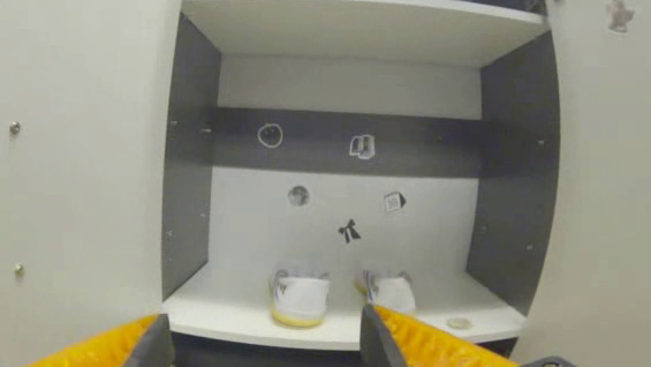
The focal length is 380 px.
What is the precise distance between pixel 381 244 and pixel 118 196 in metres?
0.52

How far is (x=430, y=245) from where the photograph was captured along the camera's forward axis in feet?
2.31

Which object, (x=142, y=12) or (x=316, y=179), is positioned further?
(x=316, y=179)

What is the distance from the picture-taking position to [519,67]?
20.22 inches

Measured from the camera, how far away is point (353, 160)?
687 mm

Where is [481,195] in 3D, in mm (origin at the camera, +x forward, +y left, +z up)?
(663, -299, -34)

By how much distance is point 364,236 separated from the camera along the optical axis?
0.70 metres

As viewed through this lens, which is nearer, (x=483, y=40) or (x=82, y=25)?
(x=82, y=25)

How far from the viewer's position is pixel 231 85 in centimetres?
66.3

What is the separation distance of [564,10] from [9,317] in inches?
25.19

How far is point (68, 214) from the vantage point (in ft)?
0.73

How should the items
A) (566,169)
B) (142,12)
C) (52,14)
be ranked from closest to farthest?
(52,14), (142,12), (566,169)

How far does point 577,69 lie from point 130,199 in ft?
1.74

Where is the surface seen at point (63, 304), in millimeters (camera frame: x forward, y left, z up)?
(215, 190, -114)

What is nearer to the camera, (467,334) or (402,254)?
(467,334)

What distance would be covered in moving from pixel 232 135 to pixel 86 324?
49.6 centimetres

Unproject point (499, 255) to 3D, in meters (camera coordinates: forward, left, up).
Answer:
(0.564, -0.295, -0.145)

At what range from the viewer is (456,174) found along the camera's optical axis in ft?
2.26

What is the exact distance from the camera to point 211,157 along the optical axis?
0.67 m

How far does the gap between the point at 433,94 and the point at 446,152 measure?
0.13 meters

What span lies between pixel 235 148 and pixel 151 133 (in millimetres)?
319

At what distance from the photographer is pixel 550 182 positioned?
1.420ft

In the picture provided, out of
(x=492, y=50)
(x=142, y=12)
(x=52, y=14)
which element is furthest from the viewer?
(x=492, y=50)
